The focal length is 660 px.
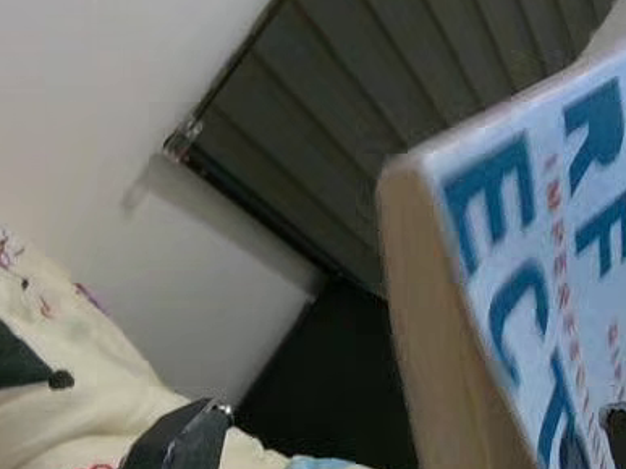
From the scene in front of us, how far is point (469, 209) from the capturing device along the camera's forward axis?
0.14 meters

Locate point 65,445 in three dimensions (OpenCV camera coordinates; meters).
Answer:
(-0.198, 0.170, 0.531)

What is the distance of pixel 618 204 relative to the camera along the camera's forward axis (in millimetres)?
208

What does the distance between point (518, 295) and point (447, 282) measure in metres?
0.03

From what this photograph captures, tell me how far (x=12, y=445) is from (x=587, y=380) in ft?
1.54

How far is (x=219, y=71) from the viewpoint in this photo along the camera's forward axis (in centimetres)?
123.1

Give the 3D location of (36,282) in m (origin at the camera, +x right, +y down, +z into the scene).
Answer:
(-0.375, 0.067, 0.920)

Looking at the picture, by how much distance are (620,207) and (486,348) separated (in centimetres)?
9.7

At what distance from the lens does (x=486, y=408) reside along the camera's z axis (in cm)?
14.6

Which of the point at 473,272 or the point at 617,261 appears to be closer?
the point at 473,272

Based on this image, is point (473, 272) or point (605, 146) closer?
point (473, 272)

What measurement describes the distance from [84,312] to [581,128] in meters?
0.85

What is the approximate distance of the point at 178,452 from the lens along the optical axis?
0.09 m

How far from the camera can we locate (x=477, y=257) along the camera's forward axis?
14.3 centimetres

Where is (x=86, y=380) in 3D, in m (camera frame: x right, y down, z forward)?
(-0.199, 0.130, 0.585)

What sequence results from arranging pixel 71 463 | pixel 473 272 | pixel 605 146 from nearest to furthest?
1. pixel 473 272
2. pixel 605 146
3. pixel 71 463

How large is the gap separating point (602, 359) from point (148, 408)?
526 millimetres

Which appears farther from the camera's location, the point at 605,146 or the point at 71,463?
the point at 71,463

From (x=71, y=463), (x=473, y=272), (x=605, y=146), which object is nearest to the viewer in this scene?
(x=473, y=272)

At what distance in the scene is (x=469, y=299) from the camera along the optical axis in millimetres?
140

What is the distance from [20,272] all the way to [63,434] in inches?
17.04

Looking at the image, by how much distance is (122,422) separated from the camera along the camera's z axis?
60.4cm

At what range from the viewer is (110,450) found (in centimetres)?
55.4
